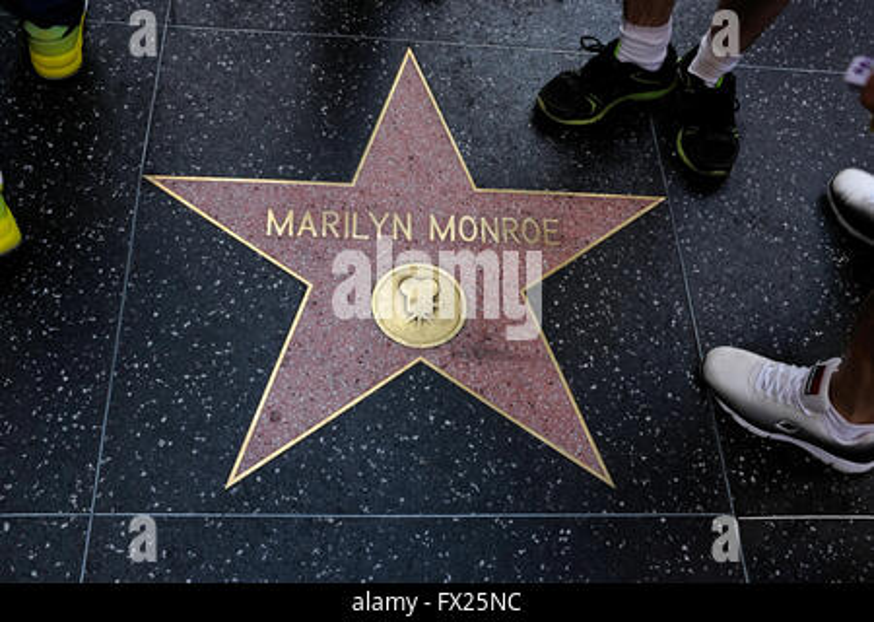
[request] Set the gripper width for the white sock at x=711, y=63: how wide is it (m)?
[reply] 0.09m
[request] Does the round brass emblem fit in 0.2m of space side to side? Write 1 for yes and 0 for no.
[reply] 1
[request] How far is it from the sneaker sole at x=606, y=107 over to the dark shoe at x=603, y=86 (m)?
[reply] 0.04m
